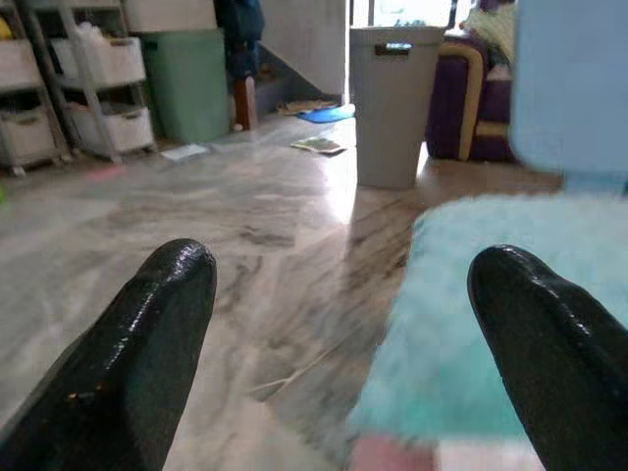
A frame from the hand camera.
hey which is further back, the turquoise pillow at pixel (446, 324) or the spot at (253, 342) -> the spot at (253, 342)
What depth does the camera see the spot at (247, 281) at, in cm? -> 102.5 centimetres
Depth of the spot at (373, 276) from the viewer, in cm? -> 102.8 centimetres
Which lies at a shorter distance from the camera: the spot at (183, 366) or the spot at (529, 88)? -> the spot at (183, 366)
From the camera, how far is the spot at (533, 118), in cm? -> 36.3 centimetres
